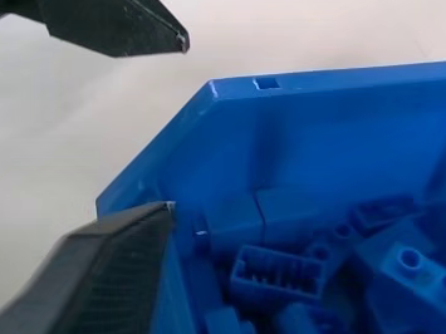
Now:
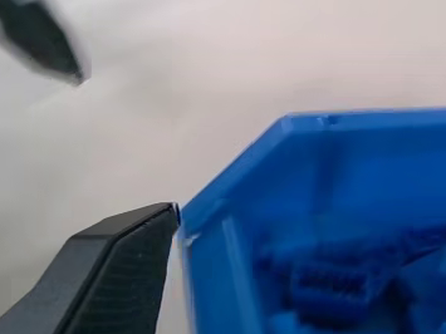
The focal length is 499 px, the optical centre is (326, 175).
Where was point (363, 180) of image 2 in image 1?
[308, 150]
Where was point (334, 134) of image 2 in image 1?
[273, 100]
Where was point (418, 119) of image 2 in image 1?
[368, 79]
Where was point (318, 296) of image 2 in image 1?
[262, 284]
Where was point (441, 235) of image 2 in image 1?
[399, 205]
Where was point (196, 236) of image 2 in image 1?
hidden
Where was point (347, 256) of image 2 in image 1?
[295, 236]
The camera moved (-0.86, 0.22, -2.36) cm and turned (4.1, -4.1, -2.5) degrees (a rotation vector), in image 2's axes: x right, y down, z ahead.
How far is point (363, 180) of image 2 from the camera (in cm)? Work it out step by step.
Same point in image 1: (308, 150)
Lens distortion: small
With the camera's turn undone = (308, 150) rotated by (-4.1, 4.1, 2.5) degrees = (344, 186)
Parallax in x = 344 - 363 = -19 px
Pixels from centre = 344 - 326 = 18 px
Depth = (focal length × move right - pixels from centre × move ahead) / parallax = (499 × (-0.86) - 18 × (-2.36)) / (-19) = (-429.14 - (-42.48)) / (-19) = -386.66 / (-19) = 20.4 cm
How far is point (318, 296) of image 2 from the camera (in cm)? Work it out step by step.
Same point in image 1: (262, 284)
Lens distortion: small
With the camera's turn undone = (262, 284) rotated by (-4.1, 4.1, 2.5) degrees = (292, 319)
Parallax in x = 292 - 318 = -26 px
Pixels from centre = 292 - 326 = -34 px
Depth = (focal length × move right - pixels from centre × move ahead) / parallax = (499 × (-0.86) - (-34) × (-2.36)) / (-26) = (-429.14 - 80.24) / (-26) = -509.38 / (-26) = 19.6 cm
